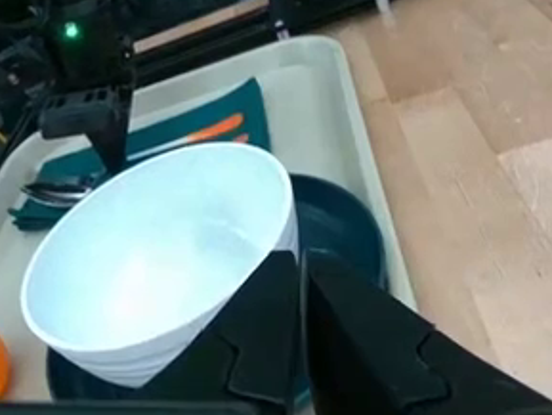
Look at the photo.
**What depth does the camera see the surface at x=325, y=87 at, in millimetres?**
about 533 millimetres

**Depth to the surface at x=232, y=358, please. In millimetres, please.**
about 68 millimetres

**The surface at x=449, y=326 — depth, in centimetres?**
about 31.3 centimetres

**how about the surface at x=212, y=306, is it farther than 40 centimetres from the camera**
no

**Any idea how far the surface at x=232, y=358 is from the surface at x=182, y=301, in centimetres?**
about 28.0 centimetres

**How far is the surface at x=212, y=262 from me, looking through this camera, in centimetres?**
about 35.5 centimetres

